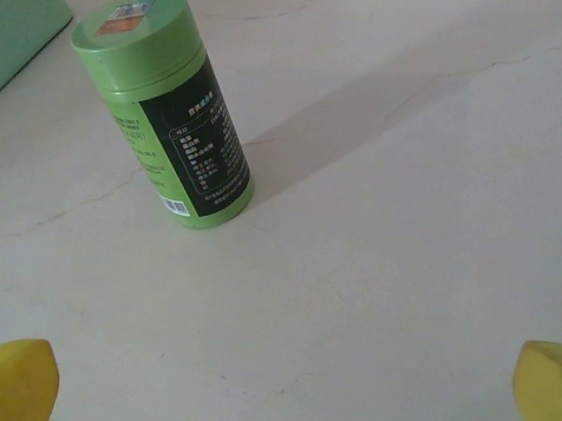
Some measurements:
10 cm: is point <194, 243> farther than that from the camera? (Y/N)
Y
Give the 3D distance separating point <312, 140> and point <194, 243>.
9.2 cm
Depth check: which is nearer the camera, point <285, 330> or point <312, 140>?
point <285, 330>
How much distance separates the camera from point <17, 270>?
25.3 cm
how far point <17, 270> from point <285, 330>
15.9 cm
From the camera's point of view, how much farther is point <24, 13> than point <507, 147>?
19.3 cm
